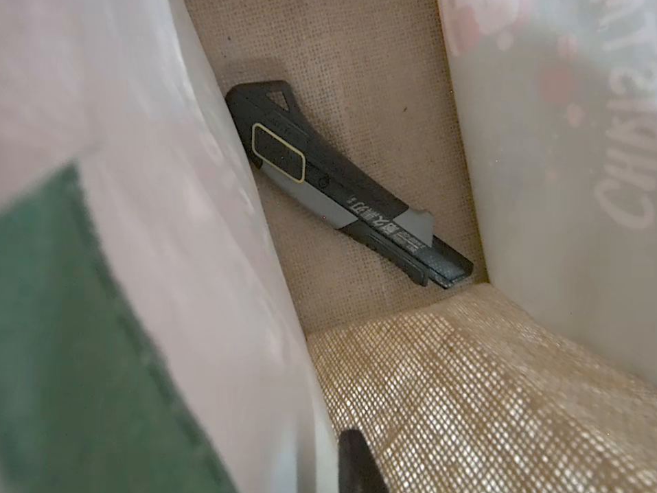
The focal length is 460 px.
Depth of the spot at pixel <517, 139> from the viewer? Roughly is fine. ~9in
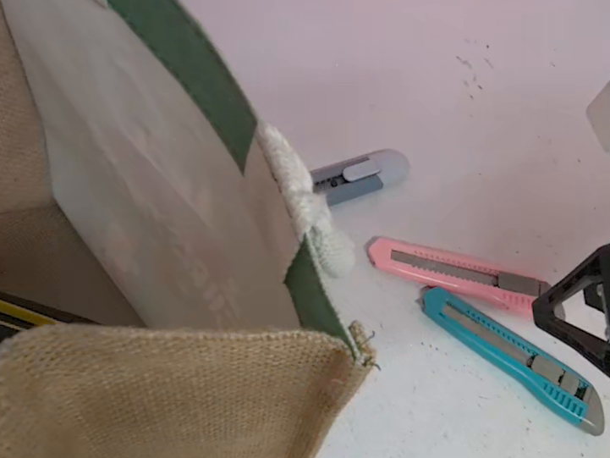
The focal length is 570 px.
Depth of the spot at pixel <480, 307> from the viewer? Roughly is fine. ~17in
